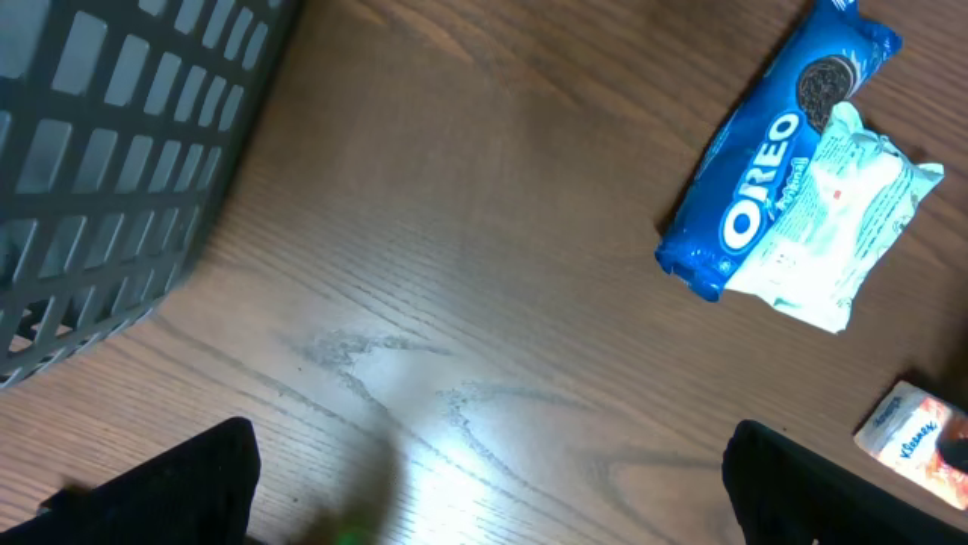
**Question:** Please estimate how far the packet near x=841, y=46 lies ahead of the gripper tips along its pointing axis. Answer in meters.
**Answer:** 0.24 m

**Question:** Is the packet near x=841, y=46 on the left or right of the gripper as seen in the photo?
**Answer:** right

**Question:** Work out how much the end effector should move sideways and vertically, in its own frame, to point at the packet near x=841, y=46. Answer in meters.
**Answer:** right by 0.21 m / up by 0.07 m

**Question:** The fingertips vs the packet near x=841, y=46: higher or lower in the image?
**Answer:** lower

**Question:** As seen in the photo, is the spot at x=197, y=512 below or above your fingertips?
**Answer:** below

